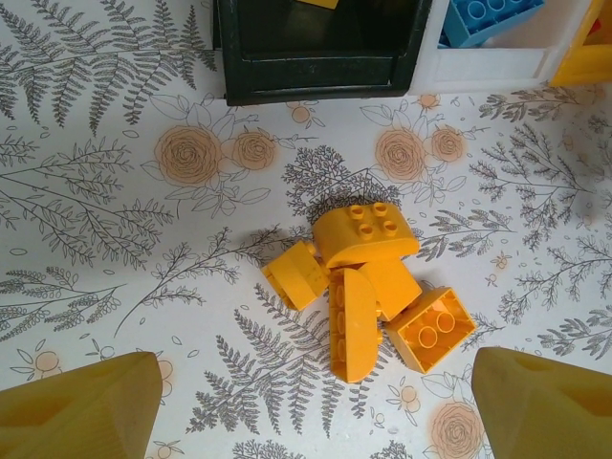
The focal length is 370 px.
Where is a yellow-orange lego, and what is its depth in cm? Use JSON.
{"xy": [430, 329], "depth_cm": 23.2}
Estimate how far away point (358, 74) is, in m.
0.230
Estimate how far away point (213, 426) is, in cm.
21.2
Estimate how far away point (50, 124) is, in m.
0.217
